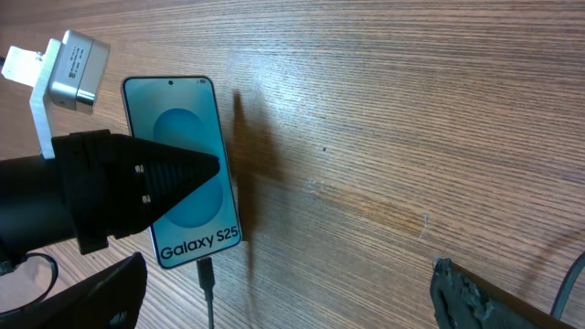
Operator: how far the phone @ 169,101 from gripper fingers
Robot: 17.3 cm
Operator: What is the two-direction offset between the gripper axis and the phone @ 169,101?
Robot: left: 9.0 cm, up: 2.2 cm
